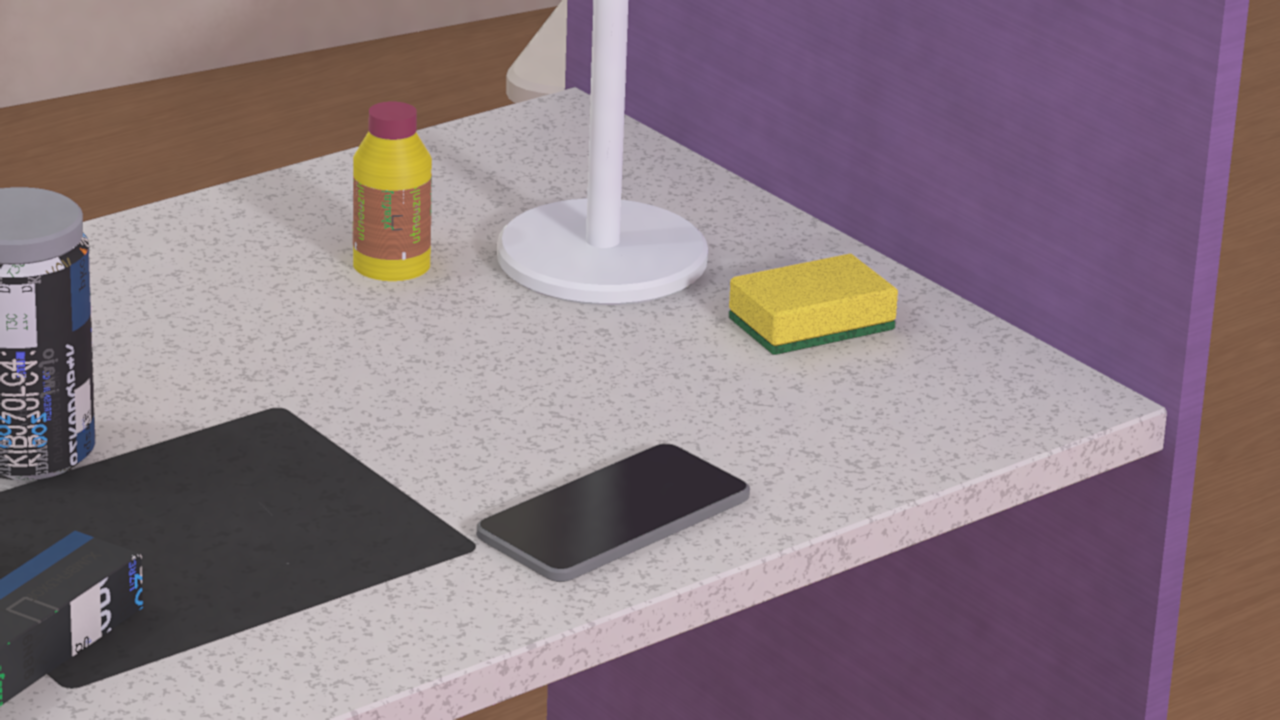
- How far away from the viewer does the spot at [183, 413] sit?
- 2.28 meters
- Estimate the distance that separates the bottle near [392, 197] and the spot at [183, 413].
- 0.22 meters
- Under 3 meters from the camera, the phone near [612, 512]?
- yes
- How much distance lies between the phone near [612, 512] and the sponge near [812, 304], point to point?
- 0.26 meters
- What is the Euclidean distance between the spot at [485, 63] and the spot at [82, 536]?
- 2.78 meters
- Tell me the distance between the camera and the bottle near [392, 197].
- 2.42 meters
